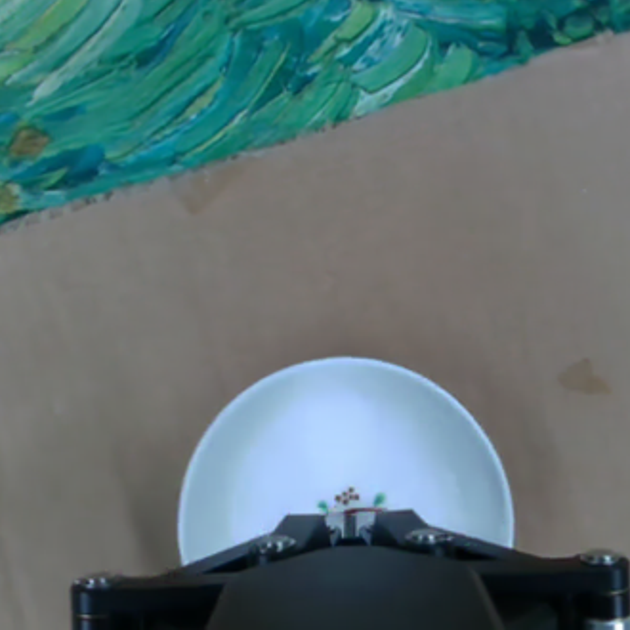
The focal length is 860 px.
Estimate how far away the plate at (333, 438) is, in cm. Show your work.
Actual size ≈ 9.5 cm
Opposite edges: (187, 464), (492, 448)
Size in the image = sqrt((492 - 187)^2 + (464 - 448)^2) = 305 px
Depth = focal length * actual size / size in the image = 860 * 9.5 / 305 = 26.8 cm
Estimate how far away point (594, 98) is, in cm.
28.3
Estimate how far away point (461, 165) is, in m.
0.284
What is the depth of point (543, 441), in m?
0.282
